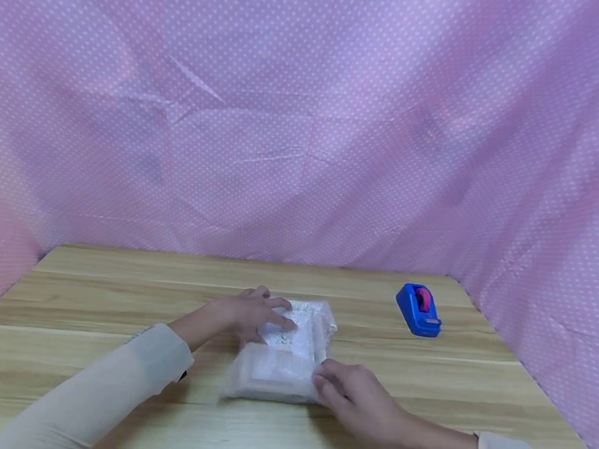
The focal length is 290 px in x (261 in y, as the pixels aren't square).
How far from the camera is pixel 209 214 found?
0.619 meters

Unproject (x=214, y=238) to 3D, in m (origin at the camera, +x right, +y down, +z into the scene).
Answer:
(-0.199, 0.037, 0.657)

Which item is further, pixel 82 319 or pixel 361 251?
pixel 361 251

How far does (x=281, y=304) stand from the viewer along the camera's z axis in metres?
0.539

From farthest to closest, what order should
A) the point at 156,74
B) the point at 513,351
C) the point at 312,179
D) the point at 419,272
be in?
the point at 419,272, the point at 513,351, the point at 312,179, the point at 156,74

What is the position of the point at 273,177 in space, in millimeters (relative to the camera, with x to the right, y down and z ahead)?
(-54, -104, 572)

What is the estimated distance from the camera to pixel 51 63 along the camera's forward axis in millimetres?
408

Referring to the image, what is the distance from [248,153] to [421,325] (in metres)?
0.510

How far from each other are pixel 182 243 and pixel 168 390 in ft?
1.137

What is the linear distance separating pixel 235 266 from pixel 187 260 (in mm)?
116

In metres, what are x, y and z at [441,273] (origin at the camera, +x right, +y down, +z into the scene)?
(0.363, 0.140, 0.790)

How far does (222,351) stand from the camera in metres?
0.476

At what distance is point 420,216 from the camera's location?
0.656m

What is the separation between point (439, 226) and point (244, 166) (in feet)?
1.501

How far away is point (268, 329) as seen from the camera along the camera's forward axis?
0.544m

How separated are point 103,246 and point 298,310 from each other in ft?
1.631

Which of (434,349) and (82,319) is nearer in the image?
(82,319)

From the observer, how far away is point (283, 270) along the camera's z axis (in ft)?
2.336

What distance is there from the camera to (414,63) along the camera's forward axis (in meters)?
0.449

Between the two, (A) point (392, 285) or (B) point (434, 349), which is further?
(A) point (392, 285)

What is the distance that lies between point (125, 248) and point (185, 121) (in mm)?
389

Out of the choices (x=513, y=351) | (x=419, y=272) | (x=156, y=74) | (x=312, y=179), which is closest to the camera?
(x=156, y=74)

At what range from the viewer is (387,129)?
517 millimetres
